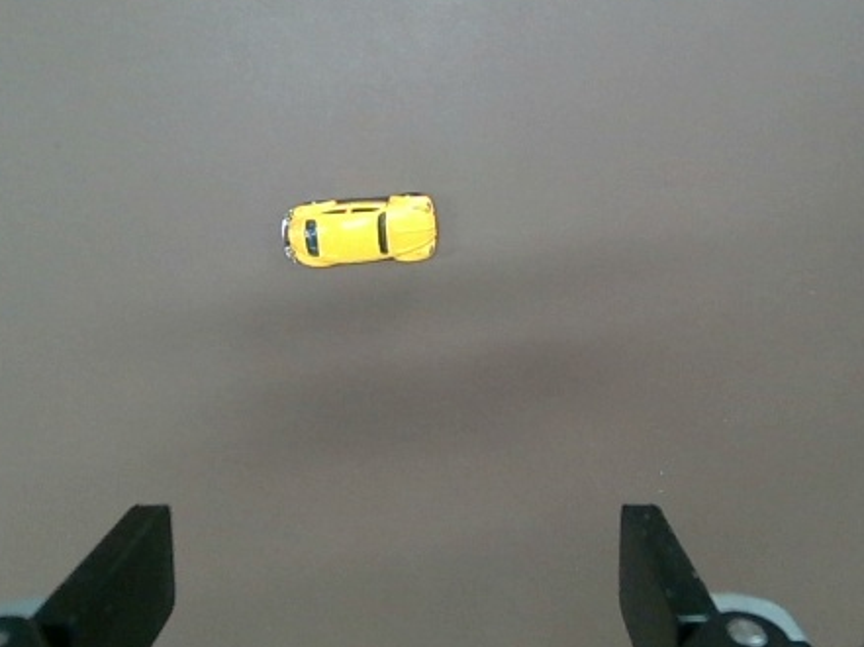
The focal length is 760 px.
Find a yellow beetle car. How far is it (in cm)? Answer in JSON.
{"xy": [334, 232], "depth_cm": 53.1}
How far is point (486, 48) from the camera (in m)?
0.55
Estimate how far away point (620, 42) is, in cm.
54.8
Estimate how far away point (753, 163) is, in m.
0.56
